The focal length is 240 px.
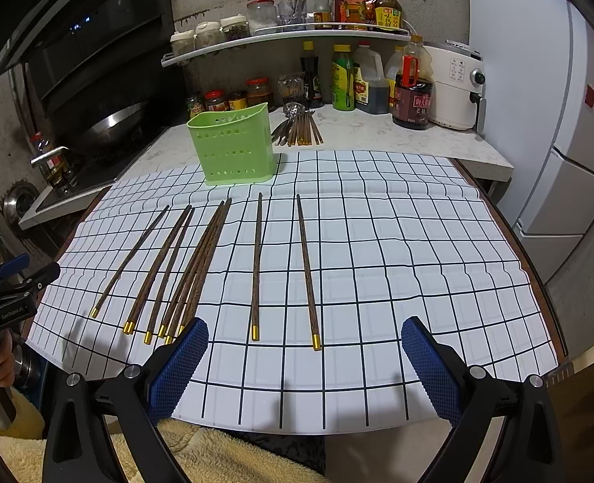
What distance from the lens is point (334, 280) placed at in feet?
0.919

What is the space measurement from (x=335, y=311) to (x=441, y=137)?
0.622m

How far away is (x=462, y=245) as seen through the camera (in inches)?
11.70

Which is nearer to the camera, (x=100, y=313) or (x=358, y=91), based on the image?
(x=100, y=313)

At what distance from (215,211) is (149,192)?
228 millimetres

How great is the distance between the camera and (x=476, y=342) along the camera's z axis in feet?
0.660

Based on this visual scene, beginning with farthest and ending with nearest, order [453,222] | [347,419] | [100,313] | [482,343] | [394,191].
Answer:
[394,191] > [453,222] > [100,313] > [482,343] > [347,419]

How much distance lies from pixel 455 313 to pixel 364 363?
0.124 meters

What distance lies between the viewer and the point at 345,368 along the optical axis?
0.690 ft

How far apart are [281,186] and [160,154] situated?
49.5 cm

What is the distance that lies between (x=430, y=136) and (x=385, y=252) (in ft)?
1.616

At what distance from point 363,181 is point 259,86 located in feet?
1.846

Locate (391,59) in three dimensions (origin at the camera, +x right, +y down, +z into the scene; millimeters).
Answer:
(299, -596, 586)

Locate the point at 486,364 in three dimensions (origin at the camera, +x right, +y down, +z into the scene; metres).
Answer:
(0.209, 0.132, 0.181)

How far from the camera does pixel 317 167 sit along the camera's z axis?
18.26 inches

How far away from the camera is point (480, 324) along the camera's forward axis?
0.214 metres

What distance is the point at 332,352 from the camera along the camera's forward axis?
0.224 metres

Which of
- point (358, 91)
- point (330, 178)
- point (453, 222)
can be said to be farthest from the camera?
point (358, 91)

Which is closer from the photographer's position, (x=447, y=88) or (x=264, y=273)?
(x=264, y=273)

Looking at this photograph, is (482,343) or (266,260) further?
(266,260)

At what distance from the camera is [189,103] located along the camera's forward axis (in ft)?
2.422

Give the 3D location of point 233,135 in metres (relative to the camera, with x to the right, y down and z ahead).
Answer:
(-0.109, -0.182, 0.378)

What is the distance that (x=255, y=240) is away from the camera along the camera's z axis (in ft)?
1.098
